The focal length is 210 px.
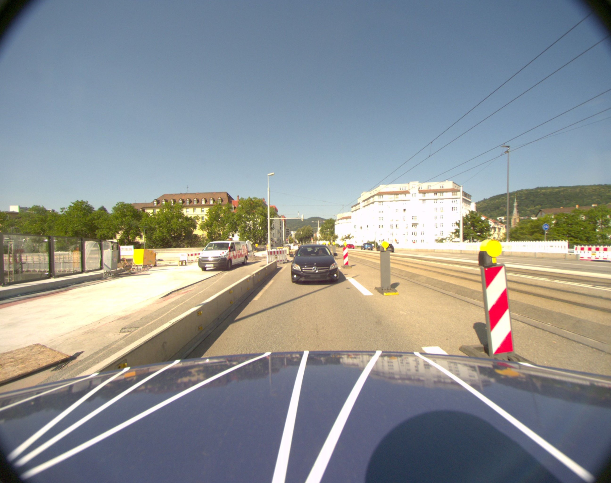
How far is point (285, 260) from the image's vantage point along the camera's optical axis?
16.5 metres

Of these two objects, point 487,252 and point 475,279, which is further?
point 487,252

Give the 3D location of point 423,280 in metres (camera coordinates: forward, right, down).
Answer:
(7.76, 4.20, 1.32)

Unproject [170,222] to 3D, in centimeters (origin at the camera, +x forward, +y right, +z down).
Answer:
(6573, -4175, -656)

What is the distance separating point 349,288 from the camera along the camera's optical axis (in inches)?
295

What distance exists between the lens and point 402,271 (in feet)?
32.6

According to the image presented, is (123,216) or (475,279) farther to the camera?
(123,216)

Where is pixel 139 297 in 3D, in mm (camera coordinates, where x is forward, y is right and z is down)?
(7529, -5869, 1867)

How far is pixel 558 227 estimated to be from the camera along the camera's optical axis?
51297 mm

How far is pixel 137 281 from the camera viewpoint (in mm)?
10802

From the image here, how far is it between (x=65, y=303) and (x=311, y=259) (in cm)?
798

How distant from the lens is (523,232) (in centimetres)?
5512

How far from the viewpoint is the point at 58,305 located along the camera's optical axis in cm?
644

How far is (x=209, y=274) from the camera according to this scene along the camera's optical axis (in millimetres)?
12854

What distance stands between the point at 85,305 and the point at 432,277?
38.1 ft

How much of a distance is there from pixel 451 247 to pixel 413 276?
26470mm

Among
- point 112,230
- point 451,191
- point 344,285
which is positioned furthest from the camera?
point 451,191

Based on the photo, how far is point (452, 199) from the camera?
247ft

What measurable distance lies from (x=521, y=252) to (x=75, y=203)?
106 m

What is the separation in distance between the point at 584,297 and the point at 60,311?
13.5 m

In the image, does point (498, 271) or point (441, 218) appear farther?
point (441, 218)

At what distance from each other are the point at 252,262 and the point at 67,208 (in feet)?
287

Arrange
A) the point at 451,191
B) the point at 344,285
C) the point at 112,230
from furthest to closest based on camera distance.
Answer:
1. the point at 451,191
2. the point at 112,230
3. the point at 344,285
